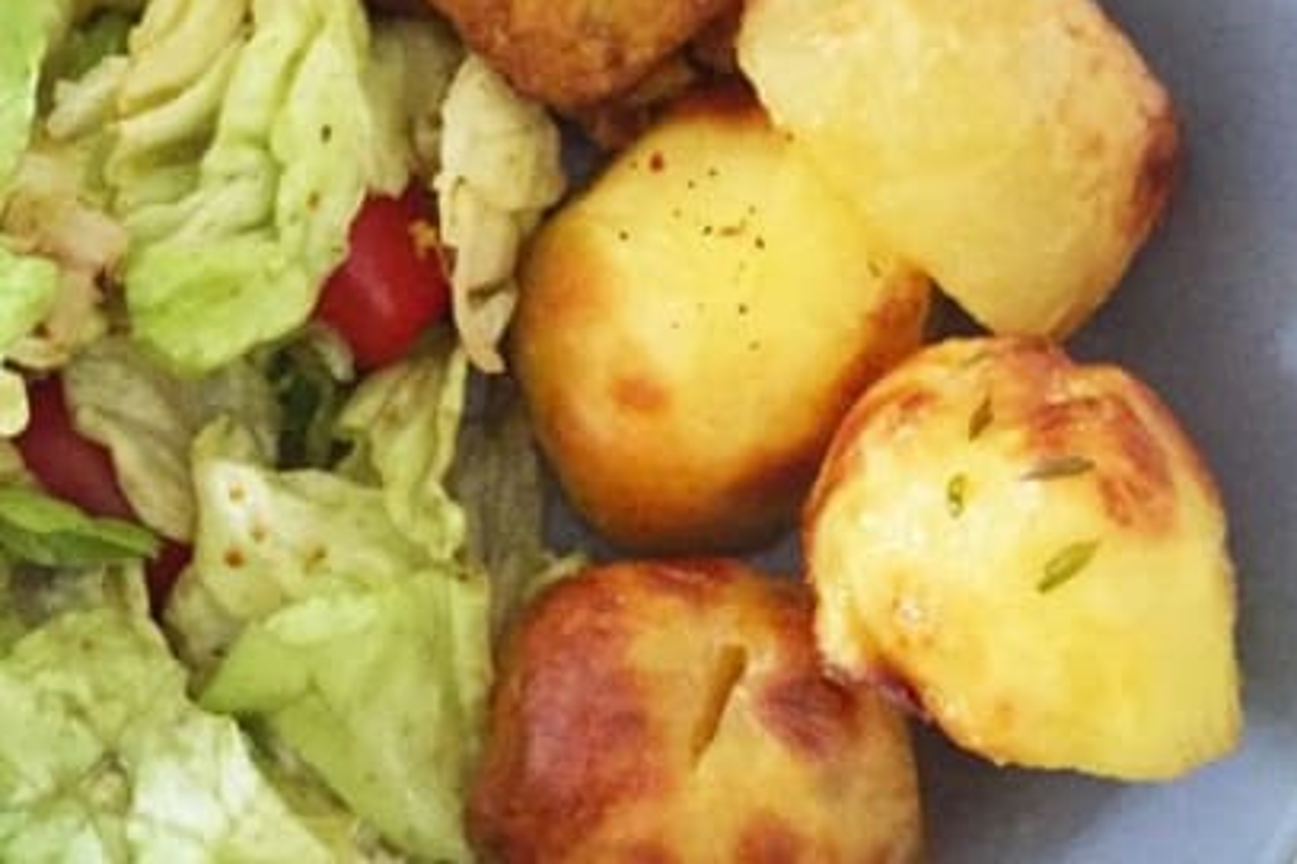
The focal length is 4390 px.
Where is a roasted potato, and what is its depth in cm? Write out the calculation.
Location: (702, 329)
Opposite edges: (635, 546), (766, 119)
Apparent size = sqrt((766 - 635)^2 + (546 - 119)^2) = 447 px
Actual size ≈ 5.4 cm
Depth = focal length * actual size / apparent size = 4390 * 5.4 / 447 = 53.0 cm
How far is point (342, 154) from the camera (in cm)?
53.2
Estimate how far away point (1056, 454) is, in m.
0.49
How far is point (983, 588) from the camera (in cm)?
48.9
